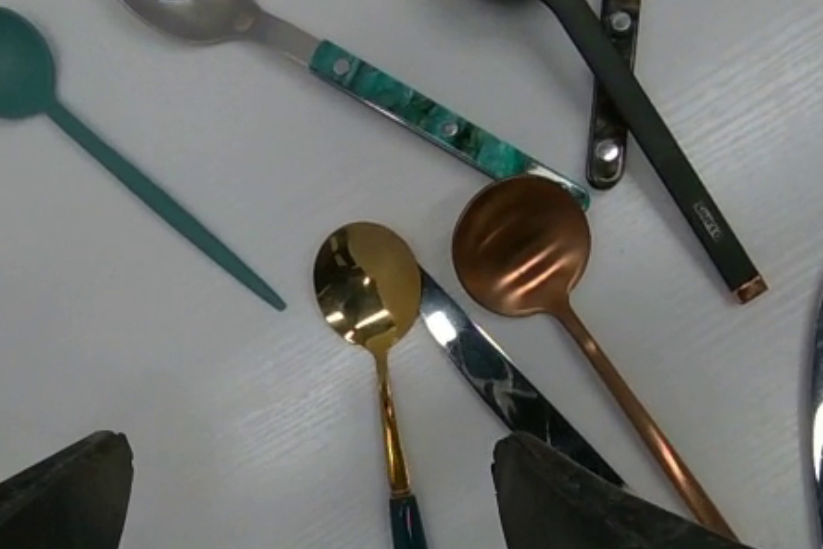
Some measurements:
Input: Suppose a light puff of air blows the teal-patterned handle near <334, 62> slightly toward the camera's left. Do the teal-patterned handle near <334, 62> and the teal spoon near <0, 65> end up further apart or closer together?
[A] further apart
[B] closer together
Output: [B] closer together
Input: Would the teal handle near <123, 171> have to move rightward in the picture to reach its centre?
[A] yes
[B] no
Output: [A] yes
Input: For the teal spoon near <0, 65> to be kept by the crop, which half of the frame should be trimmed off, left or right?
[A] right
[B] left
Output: [A] right
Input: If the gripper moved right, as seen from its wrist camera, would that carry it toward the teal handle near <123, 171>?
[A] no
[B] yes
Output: [A] no
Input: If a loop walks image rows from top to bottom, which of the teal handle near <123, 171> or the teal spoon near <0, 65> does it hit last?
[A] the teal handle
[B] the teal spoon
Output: [A] the teal handle
